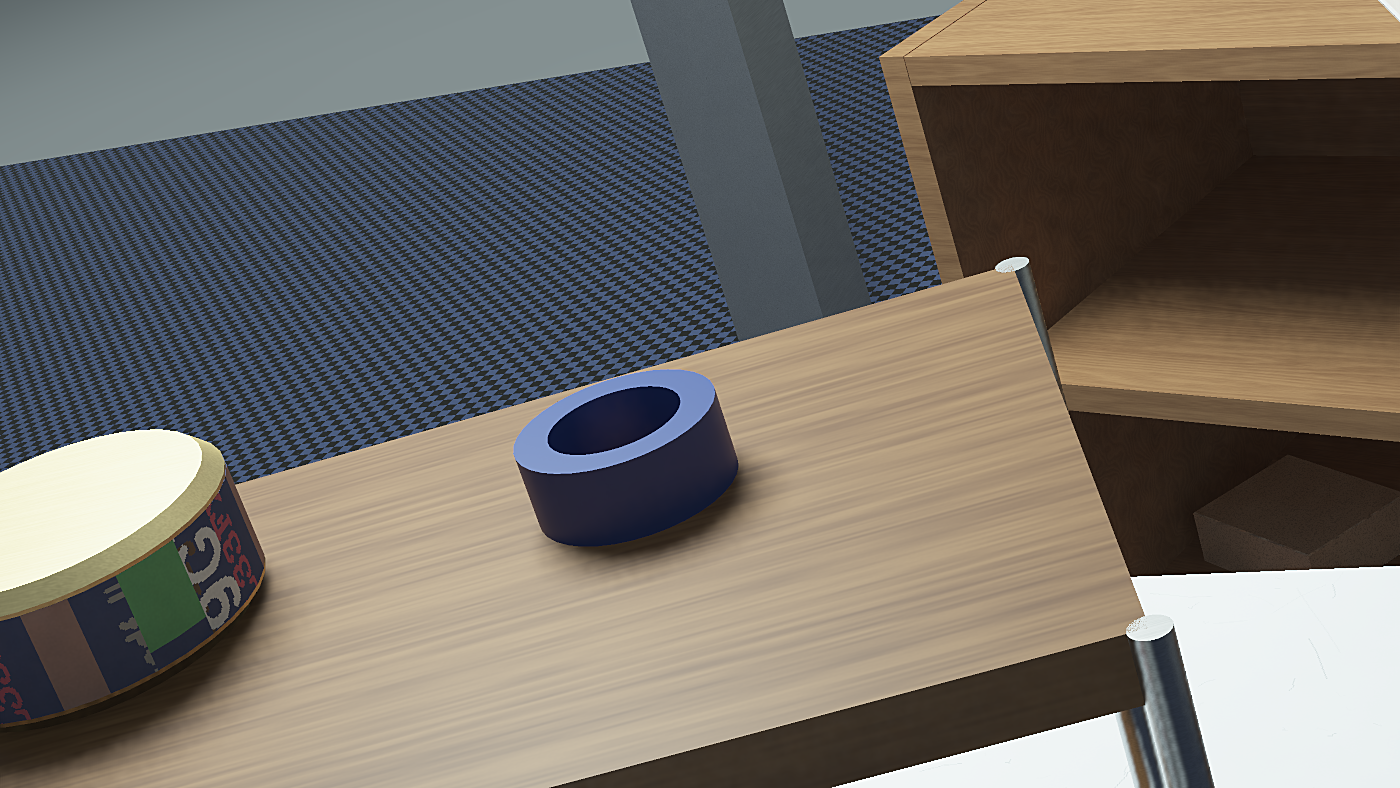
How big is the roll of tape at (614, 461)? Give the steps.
Actual span ≈ 4.7 cm
Edges: (527, 491), (726, 425)
Apparent span = √((726 − 527)² + (491 − 425)²) = 210 px
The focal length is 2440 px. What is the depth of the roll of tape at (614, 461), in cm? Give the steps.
Depth = focal length × actual span ÷ apparent span = 2440 × 4.7 ÷ 210 = 54.6 cm
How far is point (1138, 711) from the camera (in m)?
0.67
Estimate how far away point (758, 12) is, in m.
3.11
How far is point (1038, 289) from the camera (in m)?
1.44
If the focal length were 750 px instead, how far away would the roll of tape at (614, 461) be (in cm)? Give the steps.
Depth = focal length × actual span ÷ apparent span = 750 × 4.7 ÷ 210 = 16.8 cm
